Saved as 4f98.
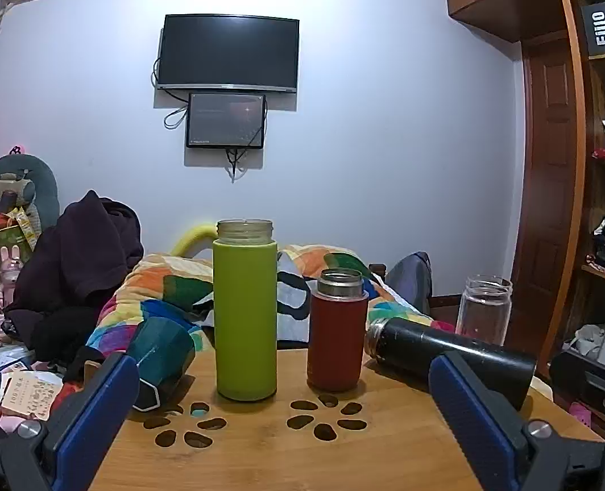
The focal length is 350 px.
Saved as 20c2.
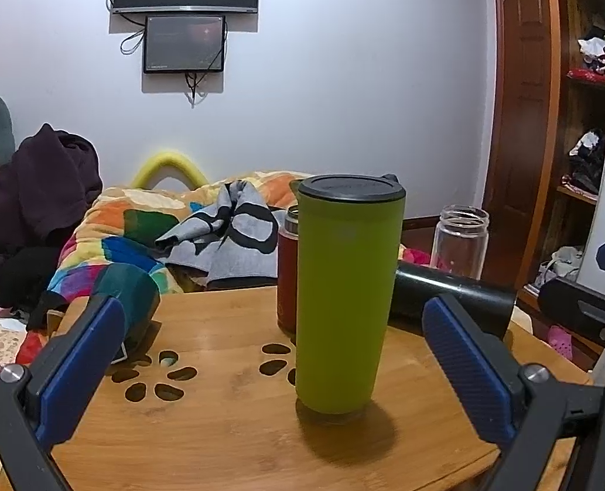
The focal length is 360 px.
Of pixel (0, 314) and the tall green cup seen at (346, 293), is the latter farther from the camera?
Nope.
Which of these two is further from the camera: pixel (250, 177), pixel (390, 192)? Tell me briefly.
Between pixel (250, 177) and pixel (390, 192), the more distant from the lens is pixel (250, 177).
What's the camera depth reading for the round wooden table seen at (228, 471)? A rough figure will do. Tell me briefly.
The range from the camera to the round wooden table seen at (228, 471) is 8 inches.
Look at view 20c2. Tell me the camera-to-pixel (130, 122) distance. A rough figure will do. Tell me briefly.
The z-distance from the camera to pixel (130, 122) is 63 inches.
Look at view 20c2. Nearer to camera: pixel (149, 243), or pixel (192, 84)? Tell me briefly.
Looking at pixel (149, 243) and pixel (192, 84), what sits nearer the lens is pixel (149, 243).
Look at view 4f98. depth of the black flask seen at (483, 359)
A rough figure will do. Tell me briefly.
The black flask seen at (483, 359) is at a depth of 12 inches.
